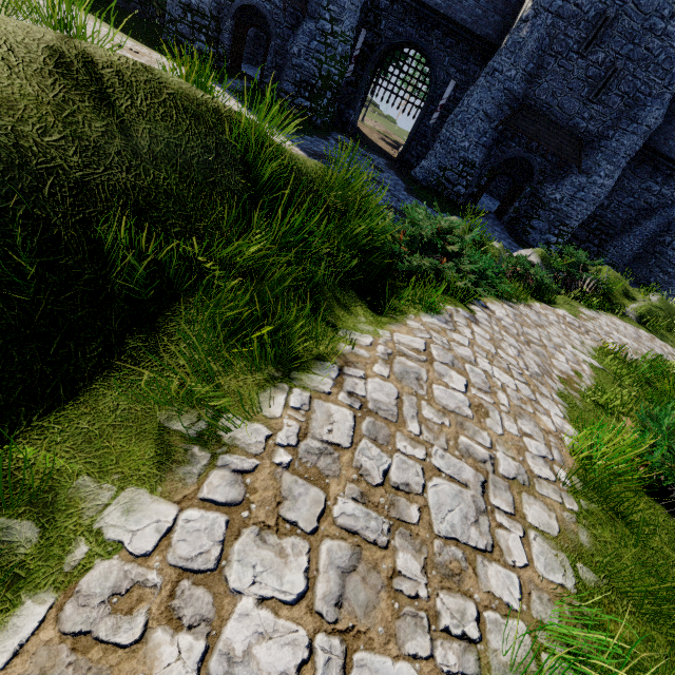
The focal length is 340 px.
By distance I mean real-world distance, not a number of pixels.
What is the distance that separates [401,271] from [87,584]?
5381 millimetres

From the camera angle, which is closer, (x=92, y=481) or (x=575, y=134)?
(x=92, y=481)

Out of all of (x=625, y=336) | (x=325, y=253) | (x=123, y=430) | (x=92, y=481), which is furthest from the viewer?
(x=625, y=336)

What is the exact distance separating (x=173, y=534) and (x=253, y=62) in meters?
38.0

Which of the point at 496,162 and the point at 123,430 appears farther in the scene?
the point at 496,162

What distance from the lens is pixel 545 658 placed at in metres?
1.93

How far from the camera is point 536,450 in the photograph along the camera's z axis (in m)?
3.23

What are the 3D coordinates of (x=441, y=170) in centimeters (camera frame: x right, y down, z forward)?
(720, -1158, 2338)

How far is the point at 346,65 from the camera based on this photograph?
2248cm

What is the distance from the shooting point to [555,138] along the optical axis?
21375mm

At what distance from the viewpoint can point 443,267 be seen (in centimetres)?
618

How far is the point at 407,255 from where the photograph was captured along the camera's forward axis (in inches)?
229

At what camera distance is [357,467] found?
2.31 meters

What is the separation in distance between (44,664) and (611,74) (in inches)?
1174

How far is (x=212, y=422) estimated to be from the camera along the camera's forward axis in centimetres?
209

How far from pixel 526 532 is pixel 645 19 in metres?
28.4

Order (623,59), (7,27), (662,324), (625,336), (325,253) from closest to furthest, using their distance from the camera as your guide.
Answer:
(7,27)
(325,253)
(625,336)
(662,324)
(623,59)

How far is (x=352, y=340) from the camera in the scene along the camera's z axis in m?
3.40

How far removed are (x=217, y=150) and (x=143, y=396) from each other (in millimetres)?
2745

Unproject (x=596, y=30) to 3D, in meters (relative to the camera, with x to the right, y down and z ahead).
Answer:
(14.25, -16.92, 18.58)

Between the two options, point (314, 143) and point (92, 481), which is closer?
point (92, 481)

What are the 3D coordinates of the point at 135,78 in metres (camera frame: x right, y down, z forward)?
(-1.86, -2.39, 3.11)

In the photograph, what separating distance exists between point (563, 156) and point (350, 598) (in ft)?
90.6
